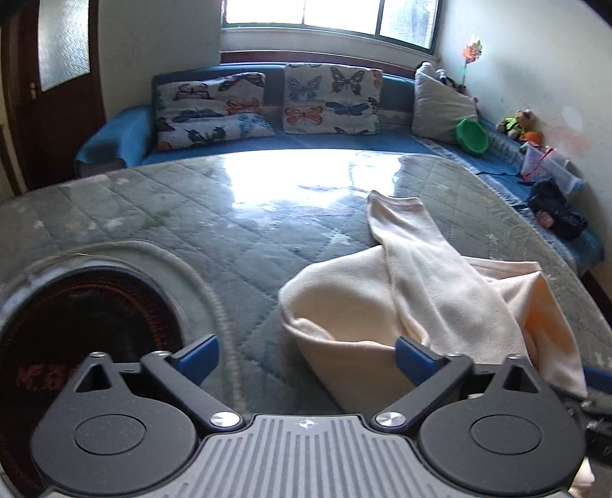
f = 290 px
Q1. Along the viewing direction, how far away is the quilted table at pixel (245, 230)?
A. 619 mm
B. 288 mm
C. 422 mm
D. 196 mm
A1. B.

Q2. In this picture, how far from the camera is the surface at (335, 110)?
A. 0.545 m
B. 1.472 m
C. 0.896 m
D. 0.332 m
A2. B.

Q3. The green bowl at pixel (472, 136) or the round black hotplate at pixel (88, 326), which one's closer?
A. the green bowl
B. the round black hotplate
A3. B.

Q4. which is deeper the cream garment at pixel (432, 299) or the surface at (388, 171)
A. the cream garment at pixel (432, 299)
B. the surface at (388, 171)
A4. B.

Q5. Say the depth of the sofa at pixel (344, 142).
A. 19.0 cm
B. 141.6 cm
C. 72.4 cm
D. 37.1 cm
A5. B.

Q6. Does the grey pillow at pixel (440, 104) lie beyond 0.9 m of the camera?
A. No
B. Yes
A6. B.

